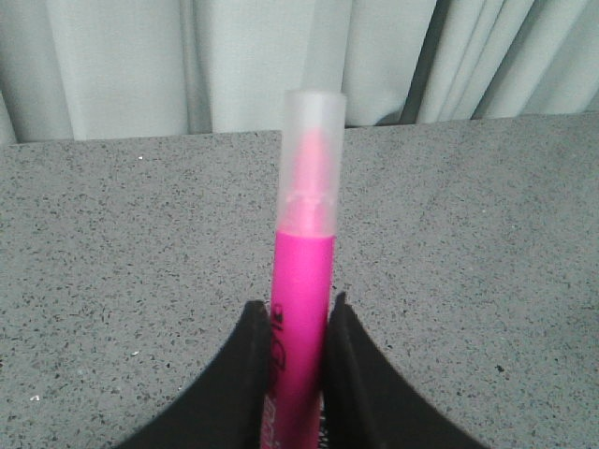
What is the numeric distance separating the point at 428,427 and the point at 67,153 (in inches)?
14.17

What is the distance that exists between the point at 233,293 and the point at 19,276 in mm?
126

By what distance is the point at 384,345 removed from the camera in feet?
0.959

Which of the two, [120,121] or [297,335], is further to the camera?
[120,121]

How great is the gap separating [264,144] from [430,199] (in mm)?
156

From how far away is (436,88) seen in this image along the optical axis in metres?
0.505

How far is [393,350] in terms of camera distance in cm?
29.1

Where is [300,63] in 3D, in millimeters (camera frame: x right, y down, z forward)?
(1, -119, 385)

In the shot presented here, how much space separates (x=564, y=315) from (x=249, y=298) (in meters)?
0.231

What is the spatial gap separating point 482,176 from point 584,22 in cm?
25.0

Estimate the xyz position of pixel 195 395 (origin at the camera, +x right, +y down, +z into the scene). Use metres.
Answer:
(-0.016, 0.030, 0.073)

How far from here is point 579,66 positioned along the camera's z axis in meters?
0.575

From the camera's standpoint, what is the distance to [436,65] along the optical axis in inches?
19.28

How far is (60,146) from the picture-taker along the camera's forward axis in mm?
363

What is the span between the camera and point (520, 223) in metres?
0.409

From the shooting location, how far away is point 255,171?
389mm

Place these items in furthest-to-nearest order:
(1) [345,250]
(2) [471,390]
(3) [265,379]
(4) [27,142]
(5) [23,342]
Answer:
(4) [27,142]
(1) [345,250]
(2) [471,390]
(5) [23,342]
(3) [265,379]

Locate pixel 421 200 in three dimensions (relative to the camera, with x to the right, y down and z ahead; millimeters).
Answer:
(107, -5, 407)

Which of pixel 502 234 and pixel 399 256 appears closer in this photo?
pixel 399 256

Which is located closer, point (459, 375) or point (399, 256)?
point (459, 375)

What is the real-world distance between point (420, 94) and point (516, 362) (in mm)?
323

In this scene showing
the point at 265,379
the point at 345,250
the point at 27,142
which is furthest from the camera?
the point at 27,142

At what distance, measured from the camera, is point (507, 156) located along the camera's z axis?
48.8 cm
